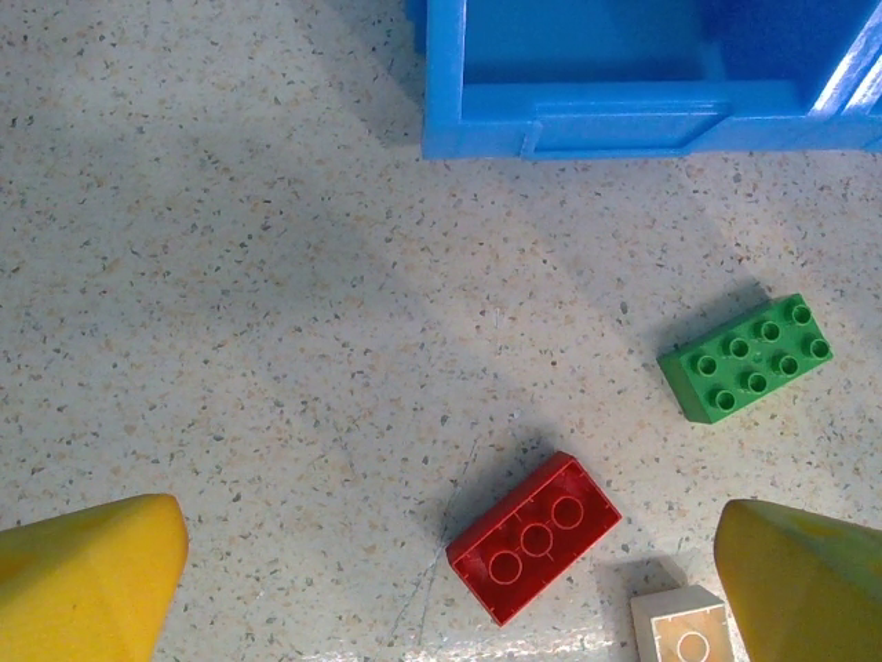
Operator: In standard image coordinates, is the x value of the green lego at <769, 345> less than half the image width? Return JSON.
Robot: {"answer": "no"}
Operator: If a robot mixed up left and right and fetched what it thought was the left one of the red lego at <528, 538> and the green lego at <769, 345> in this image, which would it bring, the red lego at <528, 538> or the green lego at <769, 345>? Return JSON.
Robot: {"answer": "the green lego"}
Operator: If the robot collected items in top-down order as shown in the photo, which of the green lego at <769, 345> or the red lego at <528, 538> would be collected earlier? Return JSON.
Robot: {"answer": "the green lego"}
